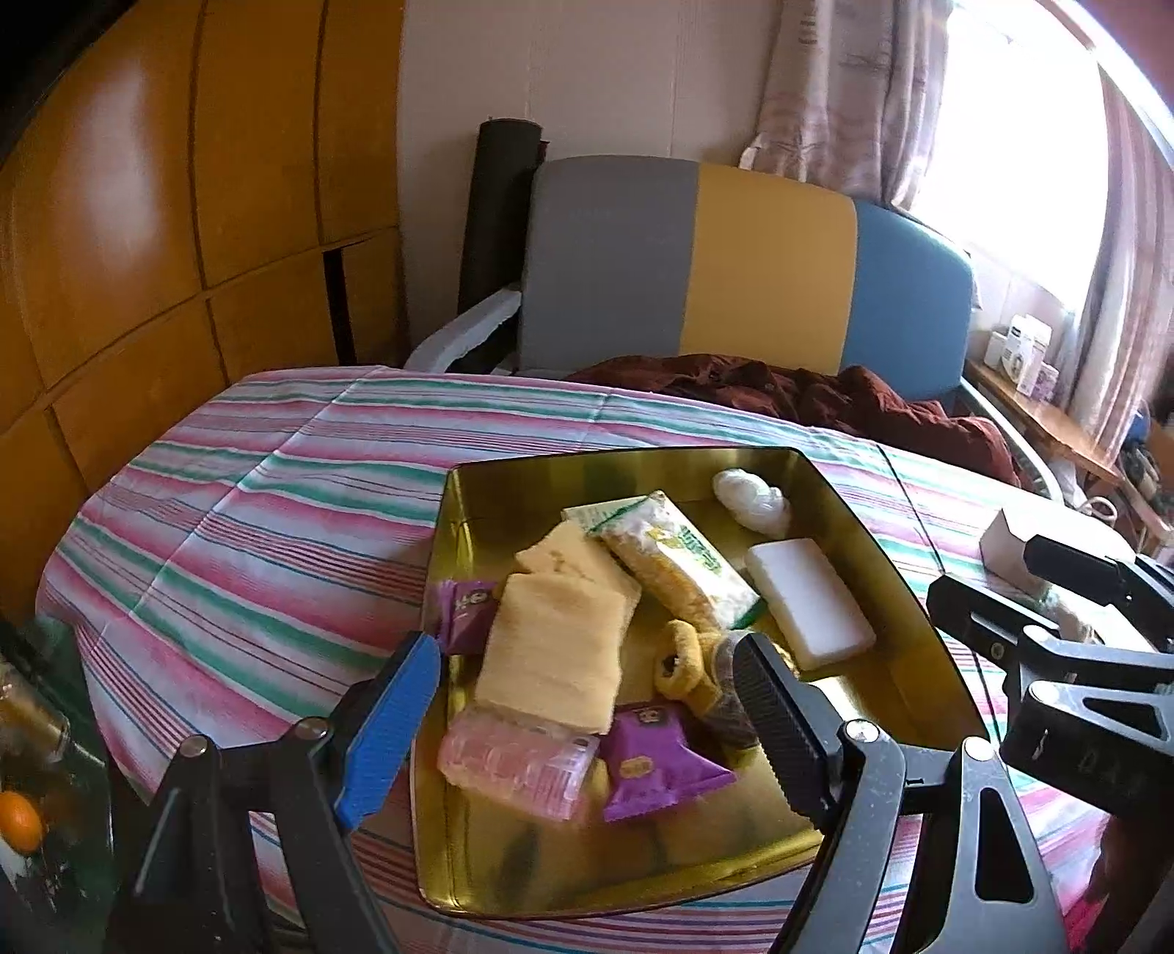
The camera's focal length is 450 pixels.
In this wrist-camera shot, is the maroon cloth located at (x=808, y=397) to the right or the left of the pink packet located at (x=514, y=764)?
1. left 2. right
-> 2
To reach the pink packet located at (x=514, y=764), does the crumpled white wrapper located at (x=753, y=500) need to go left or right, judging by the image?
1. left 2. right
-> 1
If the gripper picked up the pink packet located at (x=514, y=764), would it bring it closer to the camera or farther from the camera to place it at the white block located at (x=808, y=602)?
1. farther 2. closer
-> 1
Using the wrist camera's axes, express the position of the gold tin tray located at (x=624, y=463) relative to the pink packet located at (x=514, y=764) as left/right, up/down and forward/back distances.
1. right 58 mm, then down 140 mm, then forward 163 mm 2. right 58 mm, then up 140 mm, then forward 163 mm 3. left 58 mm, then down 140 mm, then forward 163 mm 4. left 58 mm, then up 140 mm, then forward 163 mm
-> 2
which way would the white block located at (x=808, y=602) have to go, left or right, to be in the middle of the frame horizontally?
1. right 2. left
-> 2
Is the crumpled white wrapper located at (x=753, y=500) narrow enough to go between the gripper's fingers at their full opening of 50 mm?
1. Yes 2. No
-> 1
